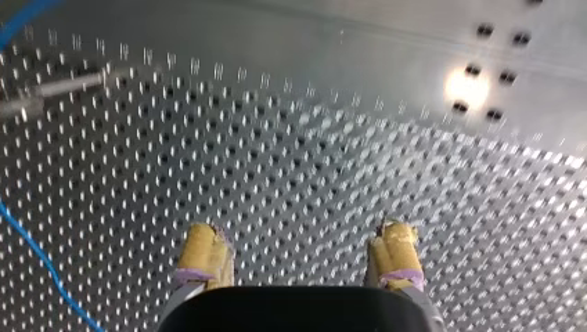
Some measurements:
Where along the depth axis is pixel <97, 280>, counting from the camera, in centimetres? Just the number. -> 42.6
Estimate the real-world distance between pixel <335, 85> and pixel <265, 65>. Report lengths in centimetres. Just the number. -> 6.2
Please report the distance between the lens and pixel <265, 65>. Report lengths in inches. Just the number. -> 13.8
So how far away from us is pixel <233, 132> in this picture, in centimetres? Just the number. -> 37.4
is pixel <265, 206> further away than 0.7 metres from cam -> no
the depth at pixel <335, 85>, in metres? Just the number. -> 0.353
